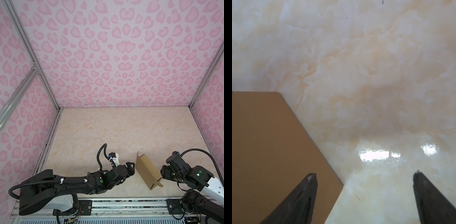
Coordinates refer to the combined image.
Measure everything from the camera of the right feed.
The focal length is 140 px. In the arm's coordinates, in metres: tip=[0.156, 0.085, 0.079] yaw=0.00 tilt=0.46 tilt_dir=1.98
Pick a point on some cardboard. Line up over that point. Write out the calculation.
Cardboard: at (234, 150)
Where the gripper would land: (376, 144)
Gap right in the image ≈ -0.102 m
Gap up in the image ≈ 0.015 m, ignoring height (the point only appears below the landing spot because of the viewpoint)
Image right, in the arm's axes = (cos(yaw), sin(yaw)) = (cos(0.00), sin(0.00)) = (1.000, 0.000)
Image up, in the arm's axes = (-sin(yaw), cos(yaw)) = (0.000, 1.000)
Move = gap right * image right + gap up * image up = -0.102 * (1.000, 0.000) + 0.015 * (0.000, 1.000) = (-0.102, 0.015) m
New position = tip + move = (0.156, 0.085) + (-0.102, 0.015) = (0.054, 0.100) m
Length of the move = sqrt((-0.102)^2 + 0.015^2) = 0.103 m
Already lined up (within 0.02 m)? 0.103 >= 0.02, so no
